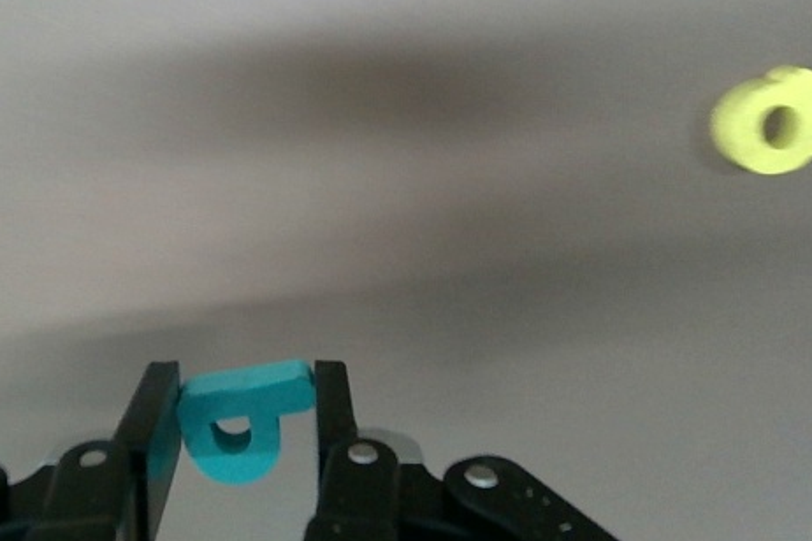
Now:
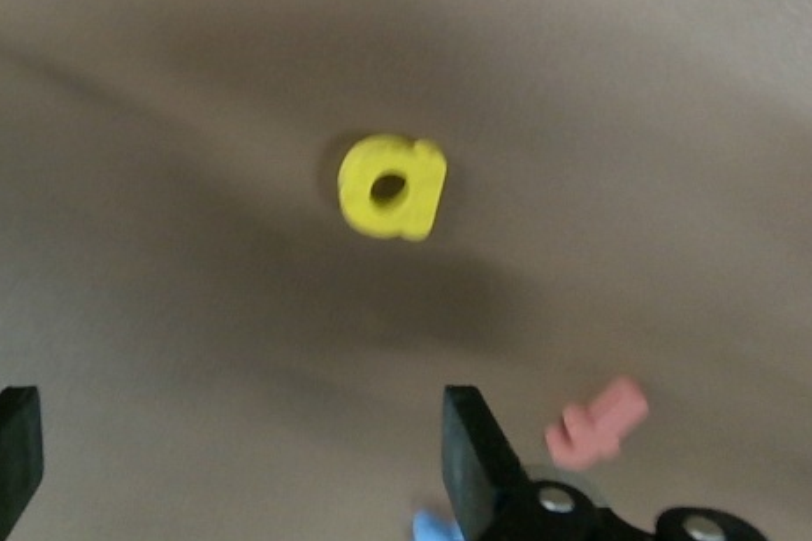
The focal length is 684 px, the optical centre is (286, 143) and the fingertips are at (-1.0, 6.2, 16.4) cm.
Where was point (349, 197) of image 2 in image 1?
[746, 150]
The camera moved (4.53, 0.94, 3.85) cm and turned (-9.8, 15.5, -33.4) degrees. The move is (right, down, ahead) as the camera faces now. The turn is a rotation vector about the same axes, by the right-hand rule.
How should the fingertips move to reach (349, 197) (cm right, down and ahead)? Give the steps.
Match in image 1: (746, 150)
Lens distortion: small
With the camera's turn undone = (746, 150) rotated by (9.8, -15.5, 33.4) degrees = (482, 216)
Shift in x = 482 - 349 = 133 px
Pixels from centre = 482 - 286 = 196 px
Depth = (focal length * move right - pixels from centre * move ahead) / shift = (684 * 4.53 - 196 * 3.85) / 133 = (3098.52 - 754.6) / 133 = 2343.92 / 133 = 17.6 cm
Right of the camera = (x - centre x) * depth / focal length = (349 - 286) * 17.6 / 684 = 1.6 cm
Down from the camera = (y - centre y) * depth / focal length = (197 - 143) * 17.6 / 684 = 1.4 cm
From the fingertips = (right, down, depth) - fingertips = (1.6, 1.4, 17.6) - (-1.0, 6.2, 16.4) = (2.6, -4.8, 1.2) cm
Would closing now pinch that exact spot? no
